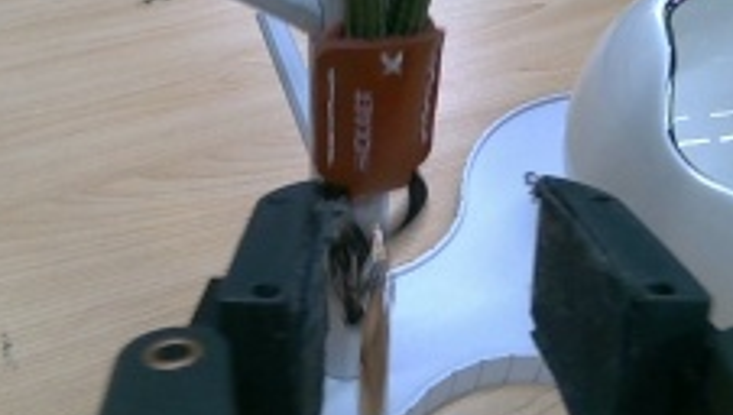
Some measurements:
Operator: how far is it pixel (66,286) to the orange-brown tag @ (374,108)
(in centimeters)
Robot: 17.2cm
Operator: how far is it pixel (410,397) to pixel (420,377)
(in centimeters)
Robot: 0.8cm
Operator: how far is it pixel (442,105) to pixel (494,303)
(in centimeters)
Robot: 12.9cm
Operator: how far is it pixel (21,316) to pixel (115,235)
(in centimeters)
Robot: 4.6cm
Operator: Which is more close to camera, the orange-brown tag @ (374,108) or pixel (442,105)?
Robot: The orange-brown tag @ (374,108)
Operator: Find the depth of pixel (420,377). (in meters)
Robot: 0.222m
